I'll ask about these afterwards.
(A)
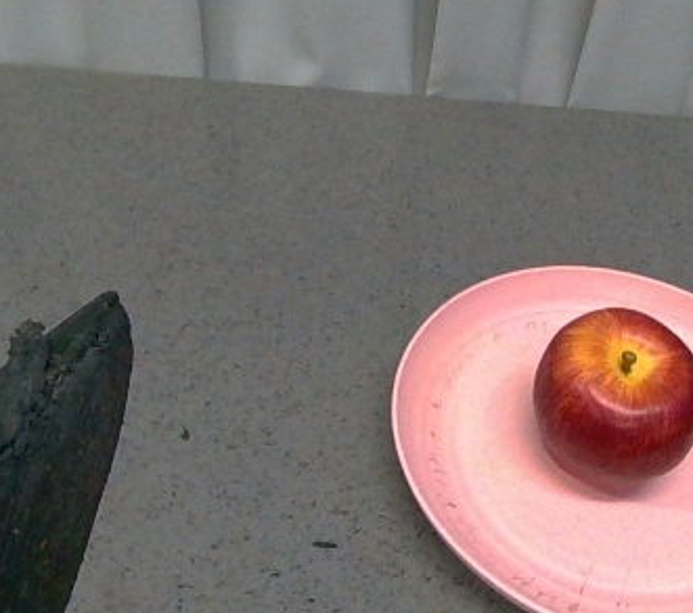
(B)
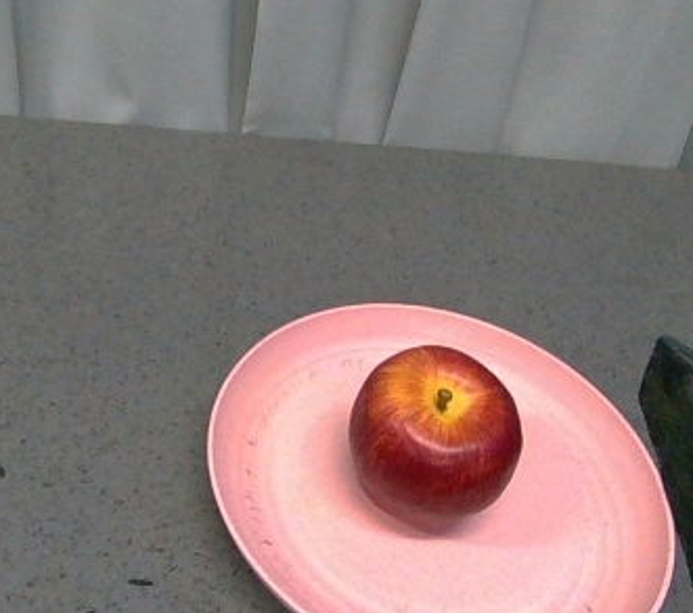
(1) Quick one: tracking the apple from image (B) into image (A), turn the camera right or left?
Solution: right
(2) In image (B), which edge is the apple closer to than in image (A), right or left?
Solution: left
